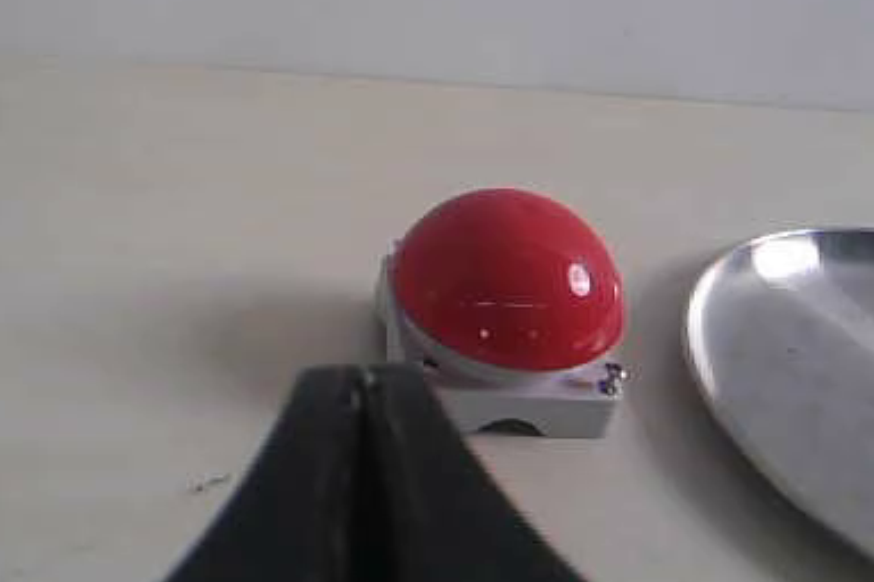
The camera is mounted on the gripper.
fingertips to the red button at column 508, row 280 = 0.278 m.
